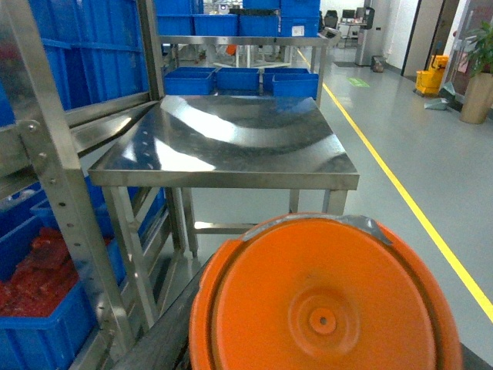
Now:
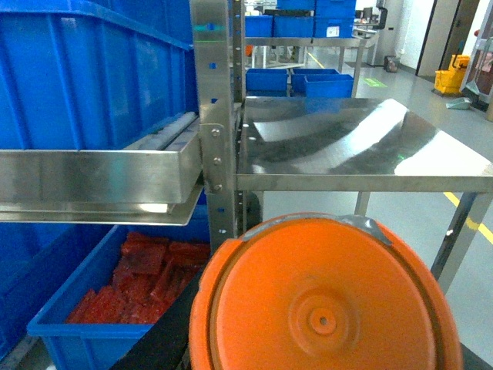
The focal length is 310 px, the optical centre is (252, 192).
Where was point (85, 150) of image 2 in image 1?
out of view
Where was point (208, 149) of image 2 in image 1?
[30, 145]
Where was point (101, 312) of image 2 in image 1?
out of view
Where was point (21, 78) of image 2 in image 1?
out of view
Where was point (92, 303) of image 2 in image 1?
out of view
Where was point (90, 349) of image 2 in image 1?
out of view
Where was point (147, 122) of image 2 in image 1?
out of view
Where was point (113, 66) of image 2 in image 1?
out of view
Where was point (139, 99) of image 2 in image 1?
out of view
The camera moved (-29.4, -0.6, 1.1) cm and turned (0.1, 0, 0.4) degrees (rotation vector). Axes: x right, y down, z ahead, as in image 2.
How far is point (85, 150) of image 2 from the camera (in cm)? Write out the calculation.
Same point in image 1: out of view, so can't triangulate
Depth by eye ≈ 35.6 cm
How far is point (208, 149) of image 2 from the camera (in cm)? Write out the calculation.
Same point in image 1: (30, 145)
Lens distortion: small
Corrected for the turn = (30, 145) rotated by (-0.1, 0, -0.4) degrees = (30, 147)
Shift in x = 30 - 208 = -178 px
Pixels from centre = 30 - 252 = -222 px
Depth = (focal length · move right - pixels from centre · move ahead) / shift = (310 · (-29.4) - (-222) · 1.1) / (-178) = (-9114 - (-244.2)) / (-178) = -8869.8 / (-178) = 49.8 cm
